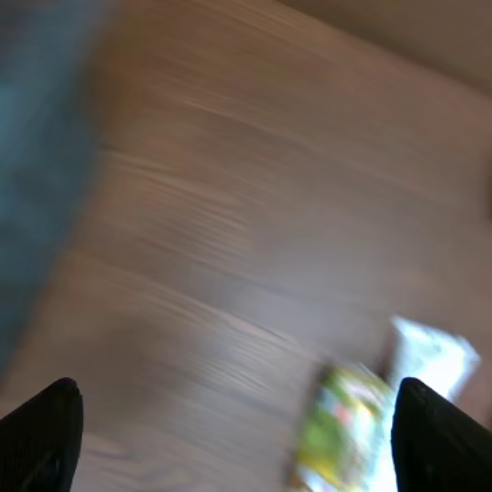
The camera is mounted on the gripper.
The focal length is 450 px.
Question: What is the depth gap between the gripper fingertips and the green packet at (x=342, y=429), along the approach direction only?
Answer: Something like 23.5 cm.

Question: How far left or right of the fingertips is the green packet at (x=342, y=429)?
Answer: 10.8 cm to the right, approximately.

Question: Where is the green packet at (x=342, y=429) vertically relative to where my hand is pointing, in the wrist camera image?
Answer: Nudge it 27.3 cm down.

